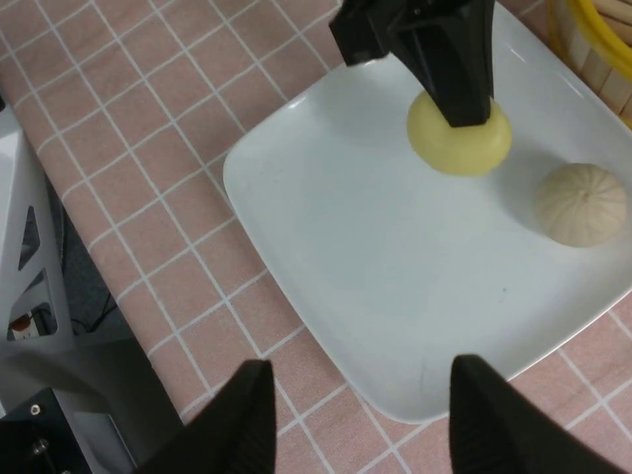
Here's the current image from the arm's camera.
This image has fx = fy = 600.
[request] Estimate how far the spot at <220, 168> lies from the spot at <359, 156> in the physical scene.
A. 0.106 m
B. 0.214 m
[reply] A
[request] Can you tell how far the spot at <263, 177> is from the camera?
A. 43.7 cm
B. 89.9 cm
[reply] A
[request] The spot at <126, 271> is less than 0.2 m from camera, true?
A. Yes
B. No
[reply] B
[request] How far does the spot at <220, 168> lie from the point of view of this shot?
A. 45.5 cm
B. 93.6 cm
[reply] A
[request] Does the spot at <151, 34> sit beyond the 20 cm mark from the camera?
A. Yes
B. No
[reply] A
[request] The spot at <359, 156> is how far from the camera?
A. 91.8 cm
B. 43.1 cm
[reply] B
